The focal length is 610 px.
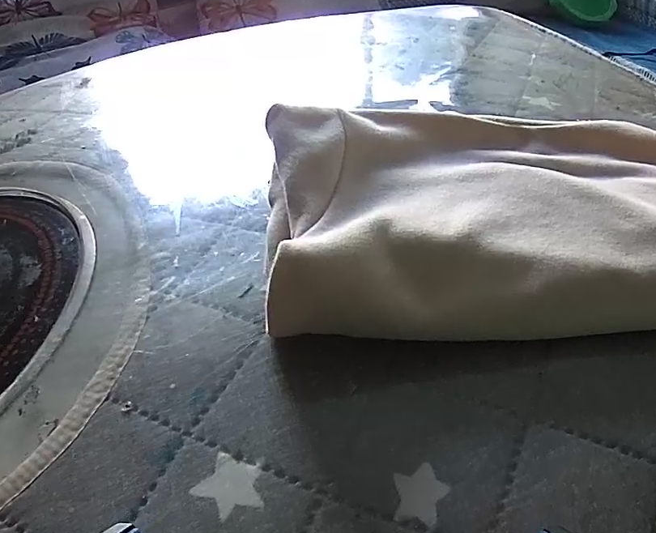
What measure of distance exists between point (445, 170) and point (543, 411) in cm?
13.0

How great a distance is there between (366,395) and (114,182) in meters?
0.216

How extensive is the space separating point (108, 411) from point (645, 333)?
0.216 meters

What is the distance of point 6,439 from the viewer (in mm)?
195

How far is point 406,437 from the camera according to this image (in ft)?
0.630

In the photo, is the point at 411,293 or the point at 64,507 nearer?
the point at 64,507

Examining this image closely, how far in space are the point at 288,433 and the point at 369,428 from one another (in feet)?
0.089

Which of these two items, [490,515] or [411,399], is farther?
[411,399]

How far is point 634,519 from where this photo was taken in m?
0.162

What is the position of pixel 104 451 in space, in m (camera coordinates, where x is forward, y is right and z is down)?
(0.189, -0.077, 0.061)

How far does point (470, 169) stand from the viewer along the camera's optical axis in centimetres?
28.0

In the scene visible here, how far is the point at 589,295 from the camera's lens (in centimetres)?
21.5

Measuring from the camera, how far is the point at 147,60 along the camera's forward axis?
1.754ft

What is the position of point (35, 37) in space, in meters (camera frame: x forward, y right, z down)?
(1.434, -0.786, -0.660)

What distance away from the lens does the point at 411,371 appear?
0.704ft

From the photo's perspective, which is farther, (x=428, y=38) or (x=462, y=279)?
(x=428, y=38)

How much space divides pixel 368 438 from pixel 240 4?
1728 mm

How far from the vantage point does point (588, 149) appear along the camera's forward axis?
0.313 metres

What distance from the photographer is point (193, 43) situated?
22.18 inches

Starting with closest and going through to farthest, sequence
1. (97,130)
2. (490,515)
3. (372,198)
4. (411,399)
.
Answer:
(490,515), (411,399), (372,198), (97,130)

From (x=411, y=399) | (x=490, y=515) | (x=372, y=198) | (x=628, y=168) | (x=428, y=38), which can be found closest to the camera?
(x=490, y=515)

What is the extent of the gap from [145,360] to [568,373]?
0.161 meters

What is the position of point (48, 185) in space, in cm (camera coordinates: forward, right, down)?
(34.8, -17.3, -5.7)
